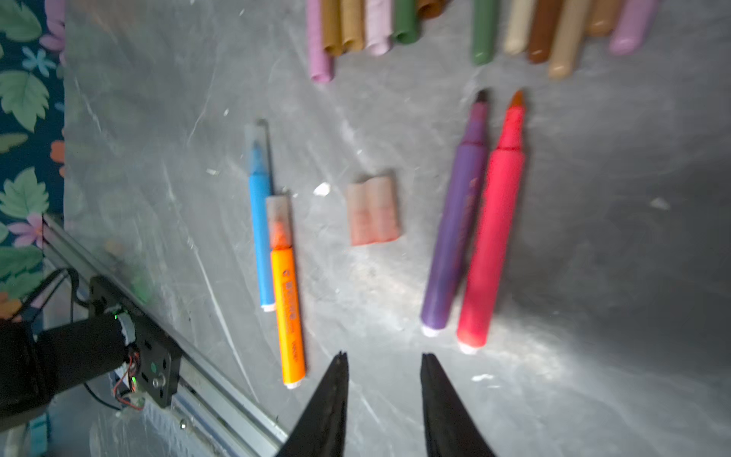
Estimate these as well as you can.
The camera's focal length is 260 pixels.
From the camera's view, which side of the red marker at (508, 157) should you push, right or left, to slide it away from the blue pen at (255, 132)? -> Left
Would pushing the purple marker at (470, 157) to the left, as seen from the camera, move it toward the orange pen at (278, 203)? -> Yes
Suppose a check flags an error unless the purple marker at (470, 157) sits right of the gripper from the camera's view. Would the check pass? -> Yes
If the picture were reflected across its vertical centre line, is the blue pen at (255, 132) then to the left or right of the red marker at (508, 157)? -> Right
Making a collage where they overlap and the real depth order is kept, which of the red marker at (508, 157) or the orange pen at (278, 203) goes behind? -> The orange pen
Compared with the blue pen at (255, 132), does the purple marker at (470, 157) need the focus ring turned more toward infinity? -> No
